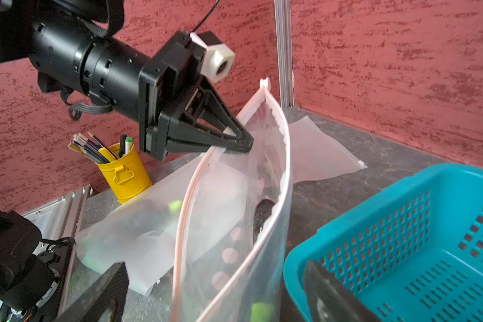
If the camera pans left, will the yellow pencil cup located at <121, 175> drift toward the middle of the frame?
Yes.
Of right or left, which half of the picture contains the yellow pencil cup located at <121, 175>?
Left.
